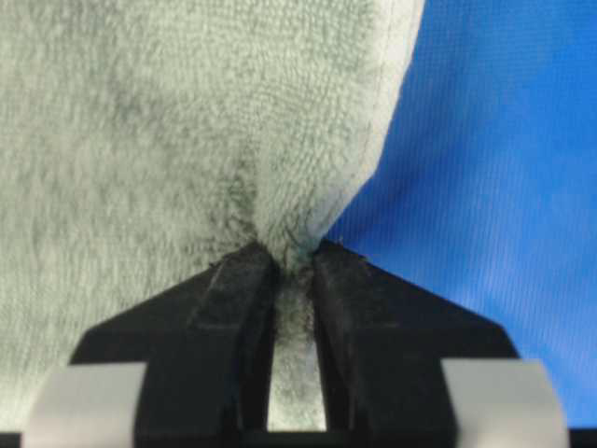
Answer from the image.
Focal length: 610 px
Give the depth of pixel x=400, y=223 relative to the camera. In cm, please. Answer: The camera is separated from pixel x=400, y=223 by 15.5cm.
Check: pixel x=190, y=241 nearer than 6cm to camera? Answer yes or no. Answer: no
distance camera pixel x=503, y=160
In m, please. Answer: The camera sees pixel x=503, y=160 at a depth of 0.153m.
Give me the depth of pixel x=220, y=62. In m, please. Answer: From the viewpoint of this photo, pixel x=220, y=62 is 0.132m away.
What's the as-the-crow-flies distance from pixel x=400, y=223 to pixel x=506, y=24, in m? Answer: The direct distance between pixel x=400, y=223 and pixel x=506, y=24 works out to 0.054m.
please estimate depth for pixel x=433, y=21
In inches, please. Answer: Relative to the camera, pixel x=433, y=21 sits at a depth of 5.6in.
